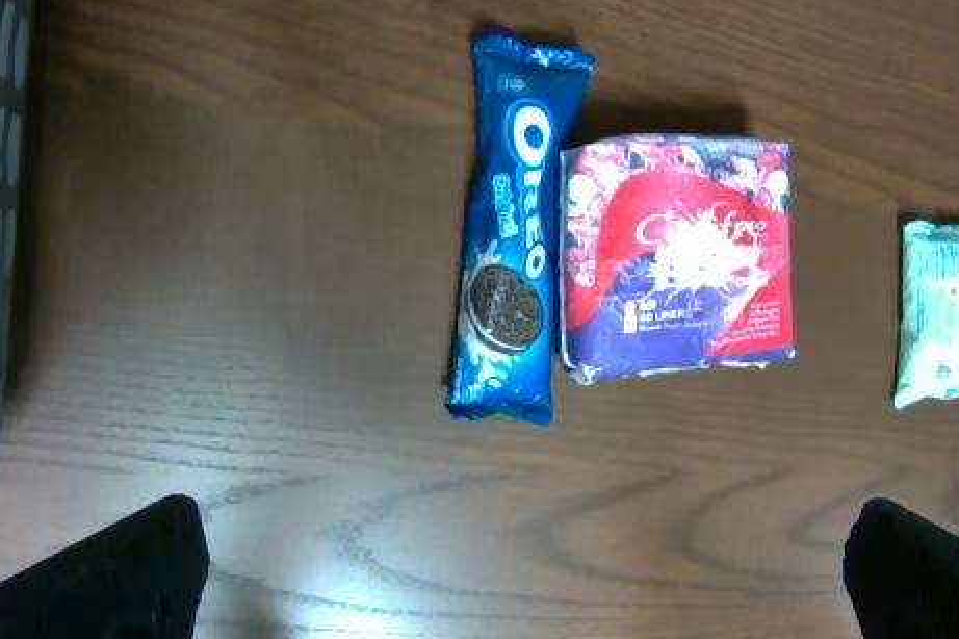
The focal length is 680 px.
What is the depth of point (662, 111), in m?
0.394
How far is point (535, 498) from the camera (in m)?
0.392
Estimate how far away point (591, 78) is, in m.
0.377
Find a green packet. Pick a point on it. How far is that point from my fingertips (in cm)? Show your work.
Where the fingertips would meet: at (514, 538), depth ≈ 9.5 cm
Green packet: at (957, 254), depth ≈ 45.6 cm
Forward = object depth − fingertip depth = 45.6 − 9.5 = 36.1 cm
Right of the fingertips ≈ 29.8 cm
Down from the fingertips ≈ -6.4 cm
Straight-line distance = √(forward² + right² + down²) = √(36.1² + 29.8² + (-6.4)²) = 47.2 cm
